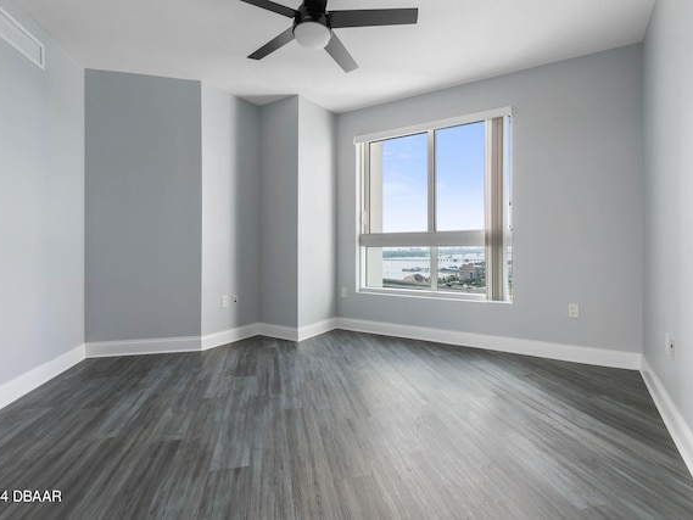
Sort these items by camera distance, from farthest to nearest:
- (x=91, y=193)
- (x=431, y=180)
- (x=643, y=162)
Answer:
(x=431, y=180)
(x=91, y=193)
(x=643, y=162)

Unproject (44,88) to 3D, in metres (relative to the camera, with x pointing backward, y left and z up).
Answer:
(-2.68, 2.21, 1.26)

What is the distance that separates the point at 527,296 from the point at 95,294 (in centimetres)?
385

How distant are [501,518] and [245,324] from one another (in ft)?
10.3

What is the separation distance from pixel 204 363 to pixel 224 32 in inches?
103

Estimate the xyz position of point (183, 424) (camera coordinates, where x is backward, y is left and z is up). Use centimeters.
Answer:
(-198, 89, -90)

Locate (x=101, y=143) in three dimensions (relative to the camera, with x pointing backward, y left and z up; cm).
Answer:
(-321, 215, 103)

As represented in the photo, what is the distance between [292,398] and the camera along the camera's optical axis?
2327 millimetres

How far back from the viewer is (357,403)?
7.38ft

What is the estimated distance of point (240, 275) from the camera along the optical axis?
3.89m

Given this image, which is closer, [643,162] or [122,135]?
[643,162]

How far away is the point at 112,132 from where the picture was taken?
3.24 m

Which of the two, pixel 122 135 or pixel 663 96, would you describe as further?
pixel 122 135

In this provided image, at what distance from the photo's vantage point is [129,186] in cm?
328

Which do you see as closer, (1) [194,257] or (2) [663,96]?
(2) [663,96]

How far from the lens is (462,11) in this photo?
2.41 metres

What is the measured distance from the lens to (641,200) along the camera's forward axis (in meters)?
2.73

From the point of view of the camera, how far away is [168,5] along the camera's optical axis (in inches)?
94.1

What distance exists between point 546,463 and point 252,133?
3.88m

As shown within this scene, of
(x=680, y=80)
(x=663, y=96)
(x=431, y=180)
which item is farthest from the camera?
(x=431, y=180)

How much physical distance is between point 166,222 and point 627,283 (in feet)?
13.1

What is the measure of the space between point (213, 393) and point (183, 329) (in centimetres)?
126

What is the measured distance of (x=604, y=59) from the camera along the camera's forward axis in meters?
2.86
